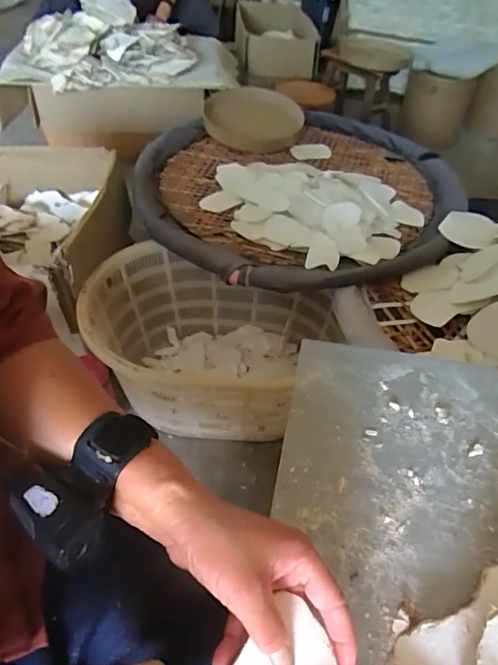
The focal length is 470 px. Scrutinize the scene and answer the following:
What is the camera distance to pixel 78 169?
1.438 metres

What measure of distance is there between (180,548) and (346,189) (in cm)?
112.7

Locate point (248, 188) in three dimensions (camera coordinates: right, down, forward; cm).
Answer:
(0.2, -37.8, 134.4)

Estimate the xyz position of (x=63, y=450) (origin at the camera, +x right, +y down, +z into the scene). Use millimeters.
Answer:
(-121, 78, 310)

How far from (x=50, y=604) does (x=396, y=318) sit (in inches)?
32.55

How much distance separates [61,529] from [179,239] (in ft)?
3.074

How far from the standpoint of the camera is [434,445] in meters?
0.436

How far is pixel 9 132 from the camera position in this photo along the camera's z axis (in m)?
2.246

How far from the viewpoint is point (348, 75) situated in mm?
2632

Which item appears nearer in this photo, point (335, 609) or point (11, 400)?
point (335, 609)

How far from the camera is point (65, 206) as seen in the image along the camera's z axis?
4.678 feet

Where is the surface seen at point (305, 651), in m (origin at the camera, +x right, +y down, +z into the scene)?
(0.035, 0.195, 0.267)

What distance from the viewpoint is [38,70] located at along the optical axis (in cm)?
205.3

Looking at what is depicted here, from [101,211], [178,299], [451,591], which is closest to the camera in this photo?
[451,591]

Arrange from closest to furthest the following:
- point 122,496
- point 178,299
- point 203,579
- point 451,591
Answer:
point 203,579 < point 122,496 < point 451,591 < point 178,299

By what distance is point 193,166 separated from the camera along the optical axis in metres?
1.494

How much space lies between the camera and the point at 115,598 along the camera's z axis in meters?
0.362

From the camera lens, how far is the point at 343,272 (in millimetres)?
1037

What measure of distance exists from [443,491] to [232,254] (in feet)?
2.663

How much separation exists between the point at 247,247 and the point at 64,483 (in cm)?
90.8

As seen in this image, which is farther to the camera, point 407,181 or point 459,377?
point 407,181

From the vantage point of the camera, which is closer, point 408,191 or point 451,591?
point 451,591

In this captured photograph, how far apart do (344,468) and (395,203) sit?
0.996 meters
